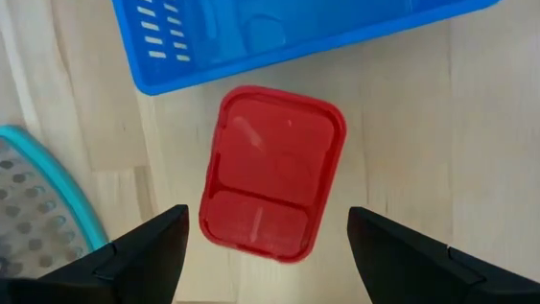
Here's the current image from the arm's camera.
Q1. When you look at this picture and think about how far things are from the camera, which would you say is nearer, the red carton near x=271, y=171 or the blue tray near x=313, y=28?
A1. red carton

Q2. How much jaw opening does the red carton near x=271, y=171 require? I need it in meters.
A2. 0.046

